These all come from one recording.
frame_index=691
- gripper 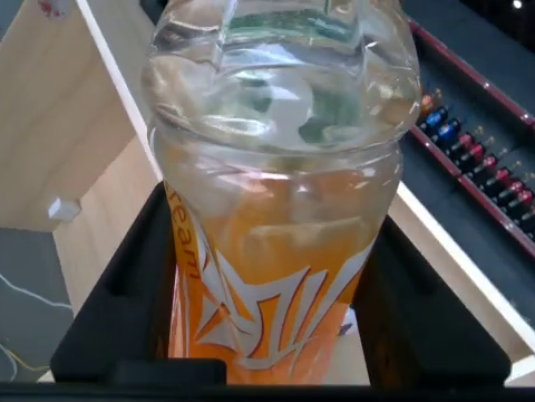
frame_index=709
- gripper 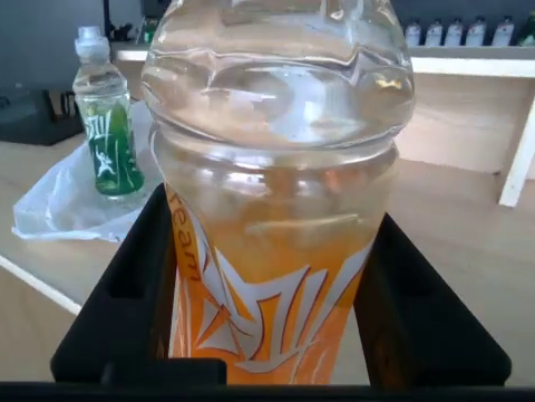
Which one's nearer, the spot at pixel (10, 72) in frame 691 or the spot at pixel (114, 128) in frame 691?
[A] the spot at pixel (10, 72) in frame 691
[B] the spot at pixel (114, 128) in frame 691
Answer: A
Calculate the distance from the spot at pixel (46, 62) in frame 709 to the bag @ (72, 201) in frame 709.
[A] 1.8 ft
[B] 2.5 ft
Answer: A
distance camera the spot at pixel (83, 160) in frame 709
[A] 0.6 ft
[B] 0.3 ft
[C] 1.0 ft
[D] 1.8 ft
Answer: D
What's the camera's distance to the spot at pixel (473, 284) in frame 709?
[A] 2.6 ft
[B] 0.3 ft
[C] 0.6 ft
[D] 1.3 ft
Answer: D
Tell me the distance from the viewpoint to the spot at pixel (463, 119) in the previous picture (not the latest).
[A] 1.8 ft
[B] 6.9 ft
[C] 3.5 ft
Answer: B
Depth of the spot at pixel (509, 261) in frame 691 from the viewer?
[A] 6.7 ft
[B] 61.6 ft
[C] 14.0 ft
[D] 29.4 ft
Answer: A
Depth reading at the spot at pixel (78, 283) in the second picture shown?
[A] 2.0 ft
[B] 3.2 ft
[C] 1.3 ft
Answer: C
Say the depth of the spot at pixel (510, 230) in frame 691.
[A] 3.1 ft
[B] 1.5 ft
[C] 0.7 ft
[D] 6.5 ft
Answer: D
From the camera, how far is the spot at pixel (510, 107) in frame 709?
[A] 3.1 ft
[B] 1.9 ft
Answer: B
